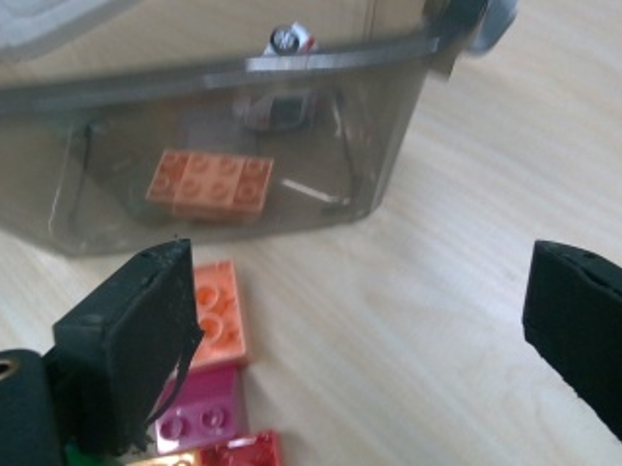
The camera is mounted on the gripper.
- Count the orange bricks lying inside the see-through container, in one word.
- One
- Range to the spot at (x=587, y=175)? A rough figure will do. Tell me briefly.
- The camera is separated from the spot at (x=587, y=175) by 24cm.
- quick q: the spot at (x=413, y=408) farther from cam than the spot at (x=514, y=208)? True or false?
- false
- what is distance of the orange brick at pixel (x=212, y=185) to the camera
A rough figure will do. Use a full sentence.
- In this image, the depth of the orange brick at pixel (x=212, y=185) is roughly 22cm.
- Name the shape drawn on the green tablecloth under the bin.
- There's no green tablecloth; the surface is pale wood-look.
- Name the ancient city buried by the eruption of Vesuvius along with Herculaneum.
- Pompeii
- If you stretched a string from the spot at (x=514, y=208) straight to the orange brick at pixel (x=212, y=185), how long would it be? A rough figure will do. Use a full sentence.
- The 3D distance between the spot at (x=514, y=208) and the orange brick at pixel (x=212, y=185) comes to 17cm.
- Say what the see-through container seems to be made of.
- It seems to be made of clear, slightly smoky plastic.
